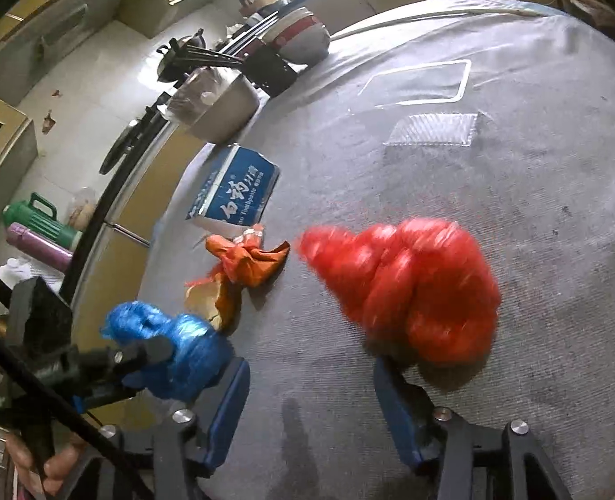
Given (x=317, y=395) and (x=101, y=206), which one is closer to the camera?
(x=317, y=395)

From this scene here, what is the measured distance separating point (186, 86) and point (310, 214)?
438mm

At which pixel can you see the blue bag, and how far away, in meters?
(180, 355), 0.157 meters

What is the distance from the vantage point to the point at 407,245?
8.8 cm

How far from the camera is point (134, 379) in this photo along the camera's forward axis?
0.578 feet

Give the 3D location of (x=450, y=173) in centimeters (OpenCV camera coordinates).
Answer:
(8.4, -4.8, 14.5)

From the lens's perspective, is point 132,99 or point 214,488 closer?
point 214,488

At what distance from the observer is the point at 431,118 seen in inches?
6.98

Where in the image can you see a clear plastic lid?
(435,130)

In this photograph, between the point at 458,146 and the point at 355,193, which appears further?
the point at 355,193

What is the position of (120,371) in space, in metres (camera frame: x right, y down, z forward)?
(-0.120, 0.073, 0.132)

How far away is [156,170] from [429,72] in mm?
695

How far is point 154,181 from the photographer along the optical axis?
65.1 centimetres

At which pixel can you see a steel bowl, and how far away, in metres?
[220, 105], 0.449 metres

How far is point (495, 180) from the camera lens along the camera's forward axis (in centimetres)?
12.2

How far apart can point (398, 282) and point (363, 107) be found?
0.224m

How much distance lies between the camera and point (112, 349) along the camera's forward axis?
135 millimetres

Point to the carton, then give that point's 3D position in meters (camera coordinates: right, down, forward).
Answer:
(234, 190), at (-0.069, -0.058, 0.253)

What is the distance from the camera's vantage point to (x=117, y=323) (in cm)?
17.8

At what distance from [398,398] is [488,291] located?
4.7cm

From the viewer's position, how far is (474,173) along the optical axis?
13.4 centimetres

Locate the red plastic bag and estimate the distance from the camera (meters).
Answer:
[417, 292], 0.084 meters
